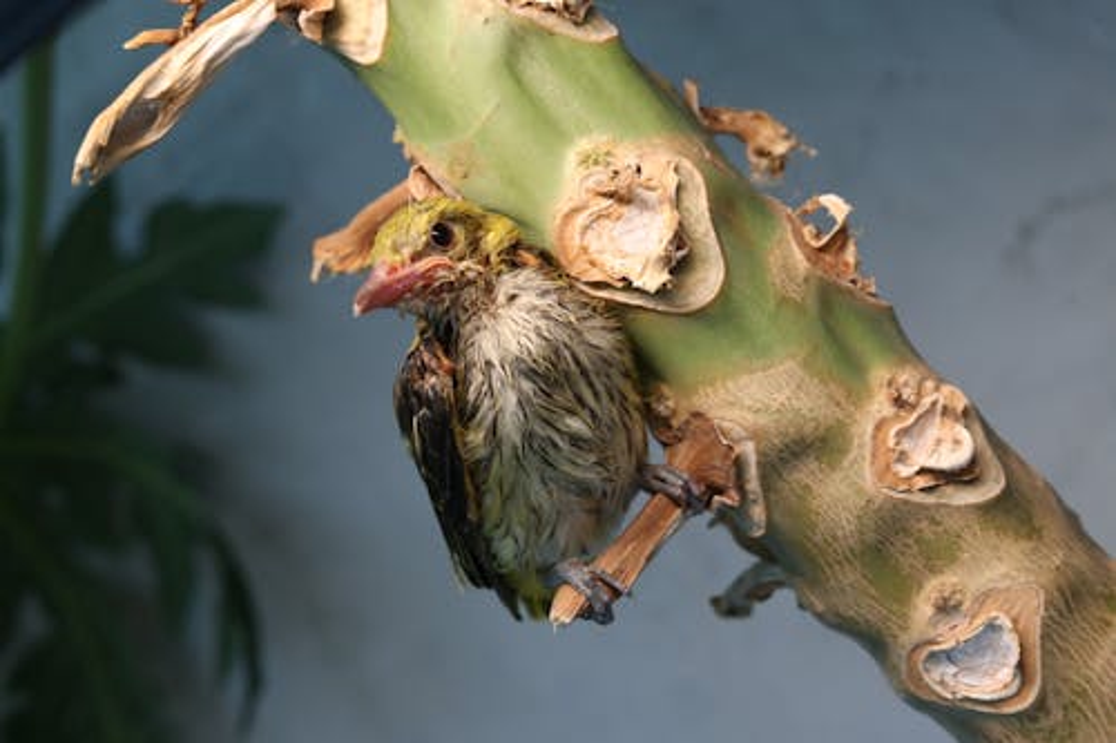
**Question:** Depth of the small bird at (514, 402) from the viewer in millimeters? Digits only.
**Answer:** 470

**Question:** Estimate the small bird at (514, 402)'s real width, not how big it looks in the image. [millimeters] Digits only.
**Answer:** 55

